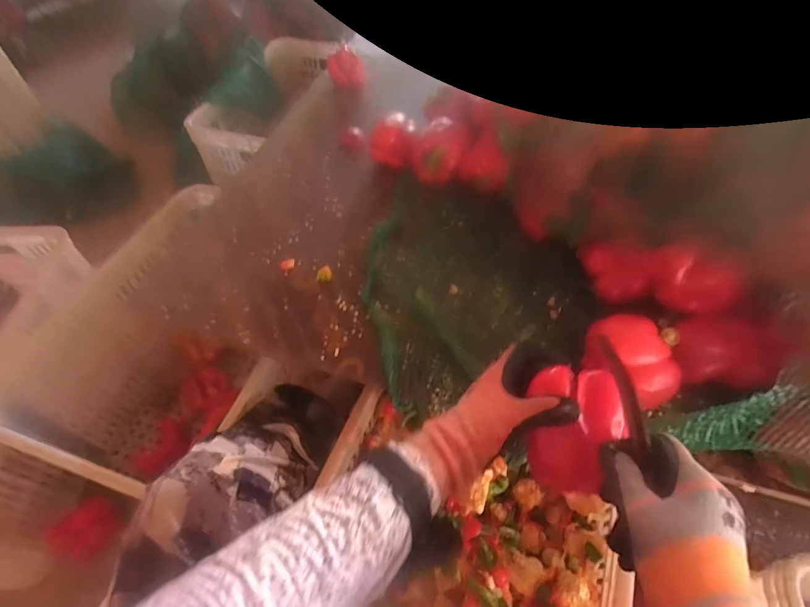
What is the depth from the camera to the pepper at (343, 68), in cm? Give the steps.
Edge pixels: (345, 46), (345, 89)
Actual size across the view ≈ 9.0 cm
Size in the image = 89 - 46 = 43 px
Focal length ≈ 420 px
Depth = focal length × actual size / size in the image = 420 × 9.0 / 43 = 87.9 cm
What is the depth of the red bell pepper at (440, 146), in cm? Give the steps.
Edge pixels: (452, 120), (423, 181)
Actual size across the view ≈ 11.1 cm
Size in the image = √((452 - 423)² + (181 - 120)²) = 68 px
Depth = focal length × actual size / size in the image = 420 × 11.1 / 68 = 68.6 cm
